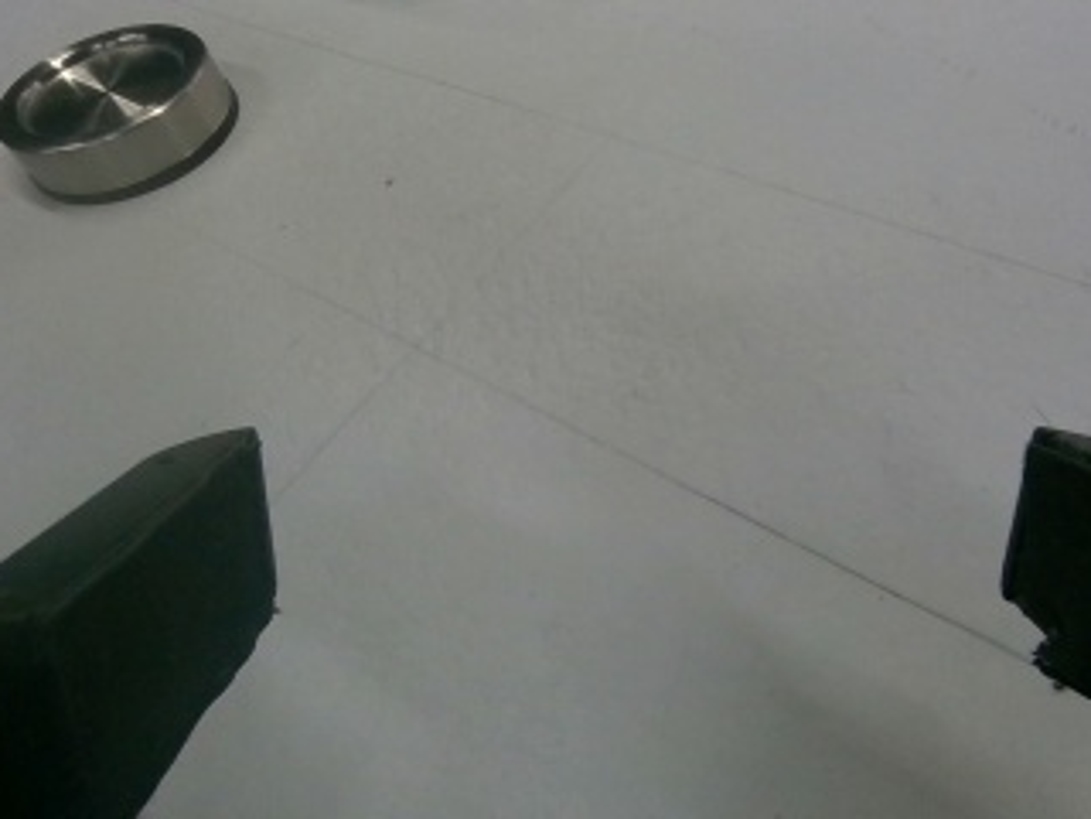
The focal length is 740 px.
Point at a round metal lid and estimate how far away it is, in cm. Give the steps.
Position in the image: (114, 110)
Opposite edges: (25, 166), (213, 61)
Size in pixels = √((213 - 25)² + (166 - 61)²) = 215 px
Physical size ≈ 6.6 cm
Depth = focal length · physical size / size in pixels = 740 · 6.6 / 215 = 22.7 cm
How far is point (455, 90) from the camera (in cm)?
24.7
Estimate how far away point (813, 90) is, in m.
0.225
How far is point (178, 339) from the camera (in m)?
0.200
